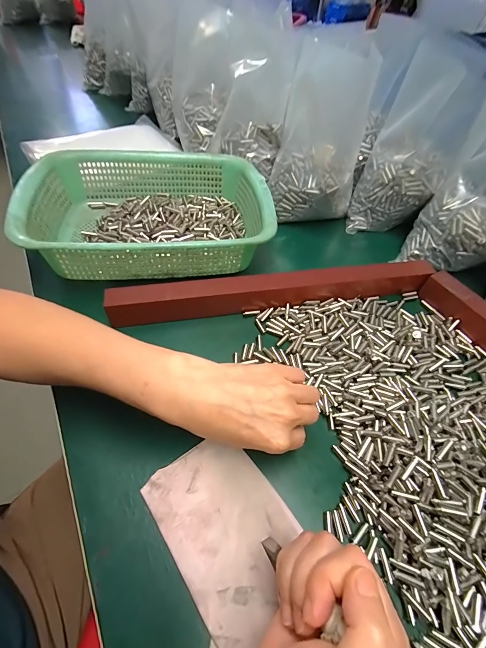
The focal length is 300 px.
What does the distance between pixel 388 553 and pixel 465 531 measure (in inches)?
2.40

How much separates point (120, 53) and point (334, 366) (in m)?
0.83

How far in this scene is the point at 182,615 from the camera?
0.680 feet

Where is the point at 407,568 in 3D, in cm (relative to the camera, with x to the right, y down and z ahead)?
(12.0, 17.9, 22.3)

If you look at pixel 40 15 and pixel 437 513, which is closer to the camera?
pixel 437 513

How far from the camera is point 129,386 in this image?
21.8 centimetres

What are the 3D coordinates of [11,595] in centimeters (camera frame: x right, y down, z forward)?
(-23.9, 28.0, 31.5)

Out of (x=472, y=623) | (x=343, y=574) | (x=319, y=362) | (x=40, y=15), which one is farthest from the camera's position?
(x=40, y=15)

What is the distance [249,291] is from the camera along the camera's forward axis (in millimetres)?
349

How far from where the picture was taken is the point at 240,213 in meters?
0.47

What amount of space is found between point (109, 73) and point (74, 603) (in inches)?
39.47

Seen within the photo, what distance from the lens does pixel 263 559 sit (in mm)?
225

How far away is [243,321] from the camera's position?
367mm

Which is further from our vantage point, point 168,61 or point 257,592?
point 168,61

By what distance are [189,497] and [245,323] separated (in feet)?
0.62

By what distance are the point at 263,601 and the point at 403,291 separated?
36.5 cm

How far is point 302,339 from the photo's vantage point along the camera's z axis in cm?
34.7

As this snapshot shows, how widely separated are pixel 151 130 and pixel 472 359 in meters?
0.68

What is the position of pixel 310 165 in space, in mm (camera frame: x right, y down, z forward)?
(97, -228, 440)

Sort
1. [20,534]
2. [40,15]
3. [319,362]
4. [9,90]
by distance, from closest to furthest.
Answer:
1. [319,362]
2. [20,534]
3. [9,90]
4. [40,15]

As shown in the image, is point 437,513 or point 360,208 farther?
point 360,208

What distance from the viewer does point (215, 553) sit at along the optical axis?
0.23 meters

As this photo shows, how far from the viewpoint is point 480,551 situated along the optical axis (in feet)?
0.76
